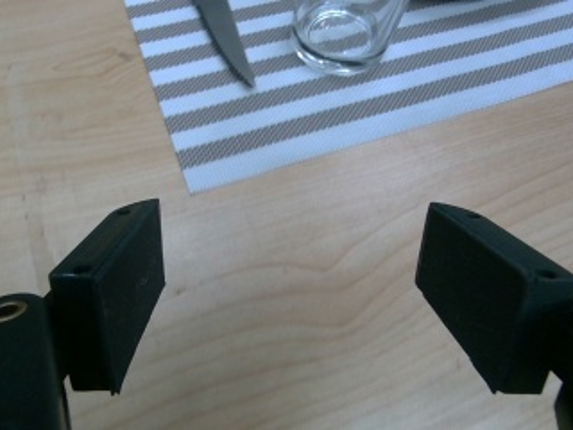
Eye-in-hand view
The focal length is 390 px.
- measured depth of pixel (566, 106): 23.5 cm
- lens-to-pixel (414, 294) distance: 17.9 cm
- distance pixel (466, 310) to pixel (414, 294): 9.5 cm
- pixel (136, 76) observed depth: 21.3 cm
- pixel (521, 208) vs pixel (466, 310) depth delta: 11.6 cm
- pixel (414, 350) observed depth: 16.9 cm
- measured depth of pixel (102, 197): 18.1 cm
